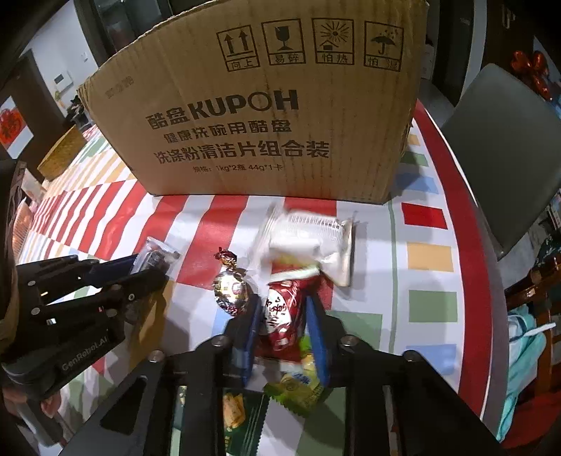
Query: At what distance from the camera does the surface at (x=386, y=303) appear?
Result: 12.2 cm
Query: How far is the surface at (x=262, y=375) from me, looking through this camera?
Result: 11.2 cm
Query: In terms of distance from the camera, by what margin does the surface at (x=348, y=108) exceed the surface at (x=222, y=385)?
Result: 2.9 cm
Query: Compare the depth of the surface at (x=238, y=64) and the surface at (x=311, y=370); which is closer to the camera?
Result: the surface at (x=238, y=64)
